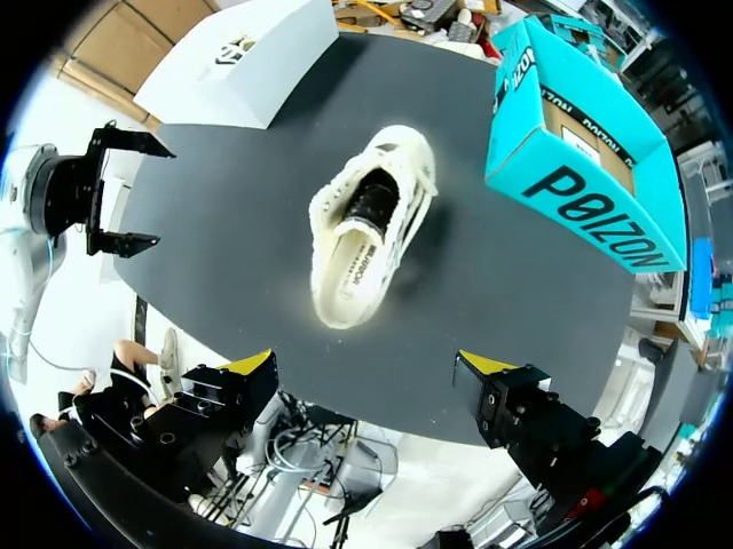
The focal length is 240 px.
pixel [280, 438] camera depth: 32.4in
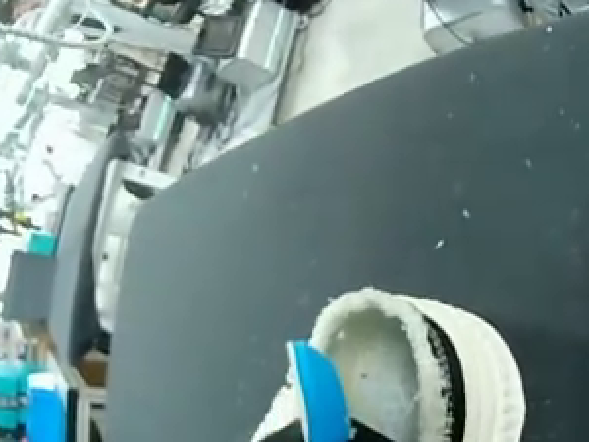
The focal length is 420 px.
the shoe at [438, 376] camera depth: 4.1in
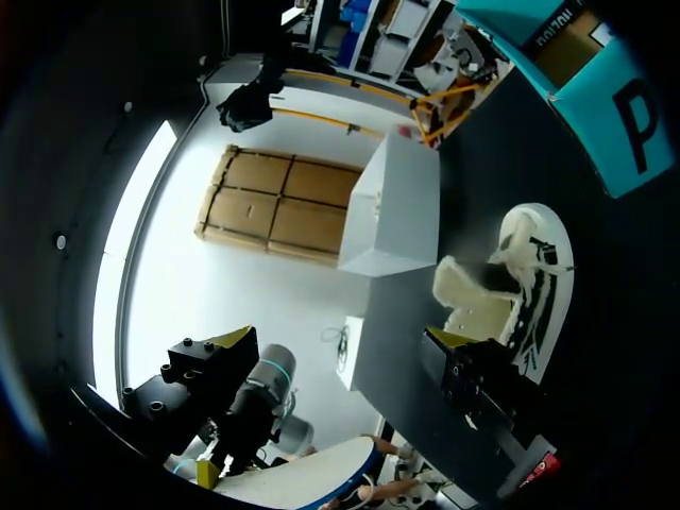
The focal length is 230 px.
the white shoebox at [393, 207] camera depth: 16.8in
